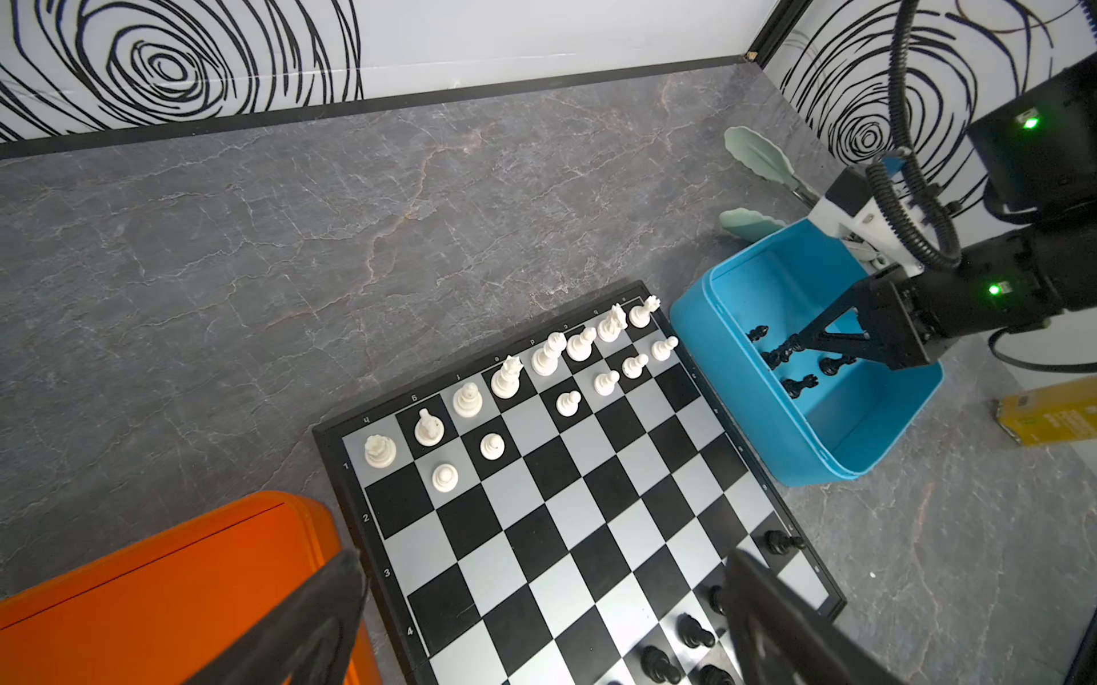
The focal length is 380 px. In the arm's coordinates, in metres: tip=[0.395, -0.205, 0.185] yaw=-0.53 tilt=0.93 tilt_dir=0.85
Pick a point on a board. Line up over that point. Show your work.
Board: pixel (535, 572)
Where the gripper would land: (477, 553)
Gap right in the picture ≈ 0.036 m
Gap up in the picture ≈ -0.010 m
Picture right, in the arm's axes = (cos(yaw), sin(yaw)) = (cos(-0.53), sin(-0.53)) = (0.863, -0.506)
Picture up, in the arm's axes = (-sin(yaw), cos(yaw)) = (0.506, 0.863)
Move = gap right × picture right + gap up × picture up = 0.036 × (0.863, -0.506) + (-0.010) × (0.506, 0.863) = (0.026, -0.027) m
Target = tip + move = (0.395, -0.205) + (0.026, -0.027) = (0.421, -0.232) m
Distance to move = √(0.026² + (-0.027)²) = 0.037 m
Lined up to begin with (within 0.02 m)? 0.037 ≥ 0.02, so no
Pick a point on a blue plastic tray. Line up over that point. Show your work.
Blue plastic tray: pixel (801, 265)
Where the gripper would land: (477, 553)
Gap right in the picture ≈ 0.330 m
Gap up in the picture ≈ 0.257 m
Picture right, in the arm's axes = (cos(yaw), sin(yaw)) = (cos(-0.53), sin(-0.53)) = (0.863, -0.506)
Picture up, in the arm's axes = (-sin(yaw), cos(yaw)) = (0.506, 0.863)
Move = gap right × picture right + gap up × picture up = 0.330 × (0.863, -0.506) + 0.257 × (0.506, 0.863) = (0.415, 0.055) m
Target = tip + move = (0.395, -0.205) + (0.415, 0.055) = (0.810, -0.150) m
Distance to move = √(0.415² + 0.055²) = 0.419 m
Lined up to begin with (within 0.02 m)? 0.419 ≥ 0.02, so no
